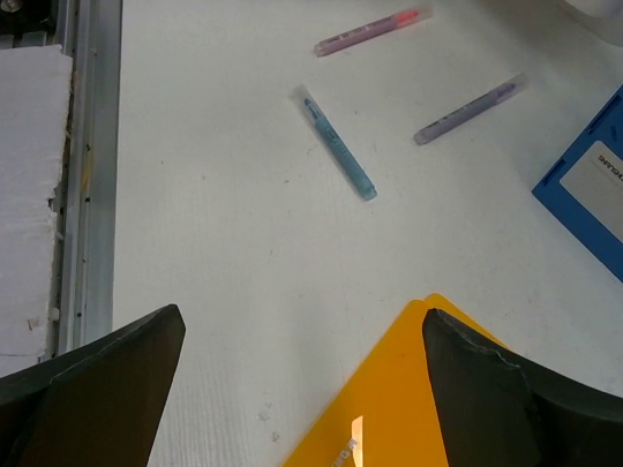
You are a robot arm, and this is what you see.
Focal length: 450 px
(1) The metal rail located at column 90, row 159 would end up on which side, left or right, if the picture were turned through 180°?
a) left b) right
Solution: b)
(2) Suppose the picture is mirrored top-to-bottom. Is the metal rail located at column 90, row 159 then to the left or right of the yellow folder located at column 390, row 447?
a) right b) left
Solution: b)
